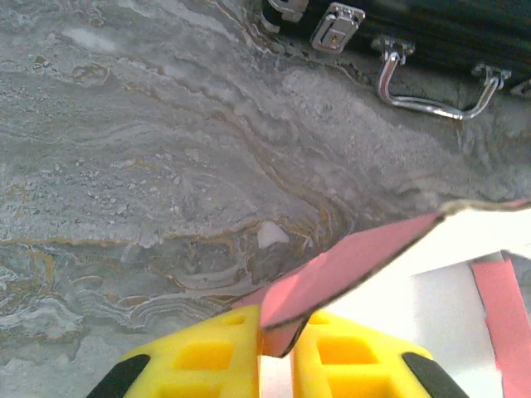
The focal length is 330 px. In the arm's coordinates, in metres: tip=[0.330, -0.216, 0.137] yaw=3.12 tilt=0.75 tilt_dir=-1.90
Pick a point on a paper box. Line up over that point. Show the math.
Paper box: pixel (428, 279)
Where the gripper would land: (222, 301)
Error right in the image ≈ 0.154 m
Error up in the image ≈ 0.014 m
Image right, in the arm's axes = (cos(yaw), sin(yaw)) = (cos(3.12), sin(3.12)) = (-1.000, 0.022)
Image up, in the arm's axes = (-sin(yaw), cos(yaw)) = (-0.022, -1.000)
Move = error right × image right + error up × image up = 0.154 × (-1.000, 0.022) + 0.014 × (-0.022, -1.000) = (-0.154, -0.011) m
New position = tip + move = (0.330, -0.216) + (-0.154, -0.011) = (0.176, -0.227) m
Length of the move = √((-0.154)² + (-0.011)²) = 0.154 m
Already lined up (within 0.02 m)? 0.154 ≥ 0.02, so no
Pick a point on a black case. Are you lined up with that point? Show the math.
Black case: pixel (478, 37)
Where the gripper would land: (222, 301)
Error right in the image ≈ 0.175 m
Error up in the image ≈ 0.187 m
Image right, in the arm's axes = (cos(yaw), sin(yaw)) = (cos(3.12), sin(3.12)) = (-1.000, 0.022)
Image up, in the arm's axes = (-sin(yaw), cos(yaw)) = (-0.022, -1.000)
Move = error right × image right + error up × image up = 0.175 × (-1.000, 0.022) + 0.187 × (-0.022, -1.000) = (-0.179, -0.183) m
New position = tip + move = (0.330, -0.216) + (-0.179, -0.183) = (0.151, -0.399) m
Length of the move = √((-0.179)² + (-0.183)²) = 0.256 m
Lined up (within 0.02 m)? 0.256 ≥ 0.02, so no
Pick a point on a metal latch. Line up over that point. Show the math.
Metal latch: pixel (340, 22)
Where the gripper would land: (222, 301)
Error right in the image ≈ 0.068 m
Error up in the image ≈ 0.184 m
Image right, in the arm's axes = (cos(yaw), sin(yaw)) = (cos(3.12), sin(3.12)) = (-1.000, 0.022)
Image up, in the arm's axes = (-sin(yaw), cos(yaw)) = (-0.022, -1.000)
Move = error right × image right + error up × image up = 0.068 × (-1.000, 0.022) + 0.184 × (-0.022, -1.000) = (-0.072, -0.183) m
New position = tip + move = (0.330, -0.216) + (-0.072, -0.183) = (0.258, -0.399) m
Length of the move = √((-0.072)² + (-0.183)²) = 0.197 m
Already lined up (within 0.02 m)? 0.197 ≥ 0.02, so no
